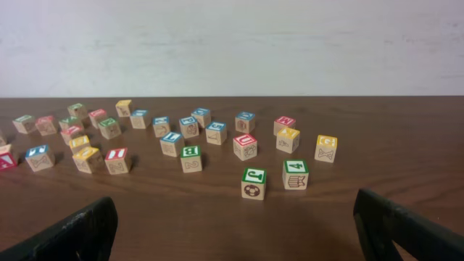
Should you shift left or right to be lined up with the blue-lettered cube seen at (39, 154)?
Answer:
Left.
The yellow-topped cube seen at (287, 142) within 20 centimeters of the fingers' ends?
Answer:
Nope.
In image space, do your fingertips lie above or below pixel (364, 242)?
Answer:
Above.
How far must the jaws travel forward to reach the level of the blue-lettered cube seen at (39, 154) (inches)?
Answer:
Approximately 10.2 inches.
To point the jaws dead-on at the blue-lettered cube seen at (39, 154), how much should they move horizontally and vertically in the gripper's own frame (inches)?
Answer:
Left by 12.5 inches and down by 5.0 inches.
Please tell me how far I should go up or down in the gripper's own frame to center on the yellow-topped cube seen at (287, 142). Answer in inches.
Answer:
Down by 4.4 inches.
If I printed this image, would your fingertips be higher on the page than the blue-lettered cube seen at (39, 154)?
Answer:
Nope.
